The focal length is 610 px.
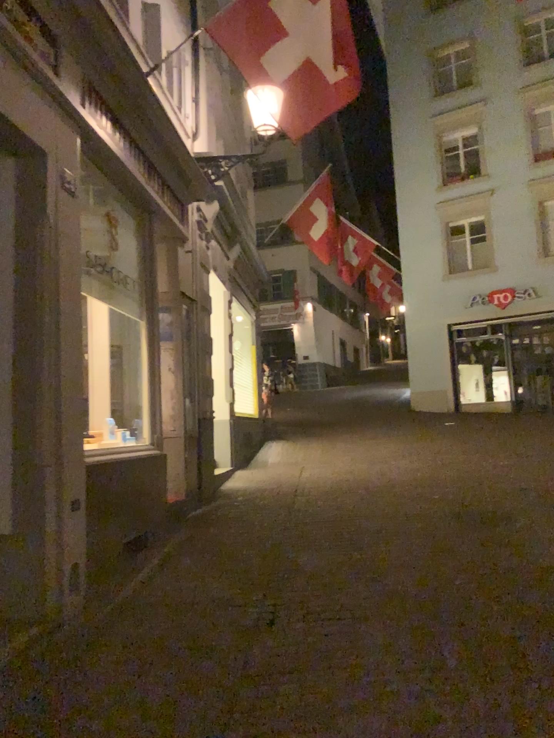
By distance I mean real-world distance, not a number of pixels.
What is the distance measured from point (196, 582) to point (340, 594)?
1071mm

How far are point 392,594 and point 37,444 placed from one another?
2.51 meters

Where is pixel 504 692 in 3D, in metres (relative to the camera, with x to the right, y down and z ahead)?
(1.07, 1.55, 2.87)

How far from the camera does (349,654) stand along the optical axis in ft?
10.8

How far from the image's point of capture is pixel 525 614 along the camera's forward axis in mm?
3678

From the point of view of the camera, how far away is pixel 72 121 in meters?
4.31

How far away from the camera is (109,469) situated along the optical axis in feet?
15.5

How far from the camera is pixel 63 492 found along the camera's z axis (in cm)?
392

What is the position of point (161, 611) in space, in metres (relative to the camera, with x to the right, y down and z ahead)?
(-0.74, 1.63, 3.99)

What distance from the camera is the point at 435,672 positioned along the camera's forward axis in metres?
3.05

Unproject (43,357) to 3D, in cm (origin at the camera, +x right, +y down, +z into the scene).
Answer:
(-151, -2, 397)

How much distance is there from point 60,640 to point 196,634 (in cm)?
77

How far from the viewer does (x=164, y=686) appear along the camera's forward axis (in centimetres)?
307

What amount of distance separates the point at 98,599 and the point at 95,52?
3883 mm

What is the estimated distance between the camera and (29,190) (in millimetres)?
4066

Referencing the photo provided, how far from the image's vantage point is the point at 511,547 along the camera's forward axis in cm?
487
